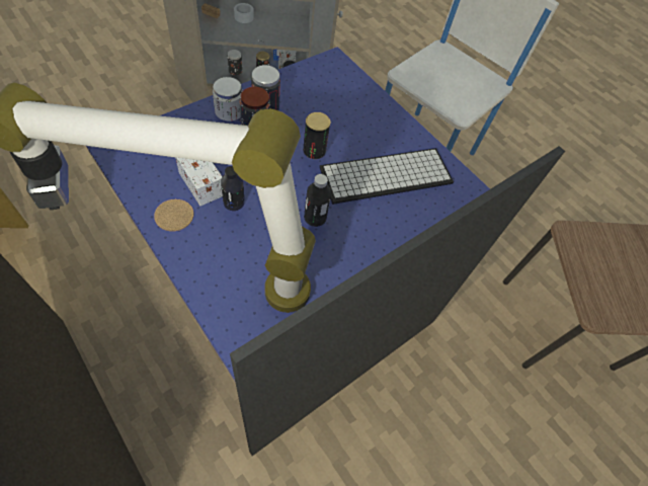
1. camera to the jar at pixel (x=227, y=98) distance pls
1.3 meters
2. the can at pixel (x=316, y=135) or pixel (x=103, y=348) nearer to camera
the can at pixel (x=316, y=135)
3. Depth to the keyboard at pixel (x=386, y=175), please.
1.3 meters
4. Not the pixel distance, the real one: how far is the keyboard at pixel (x=386, y=175) from the jar at pixel (x=227, y=98)?
0.5 meters
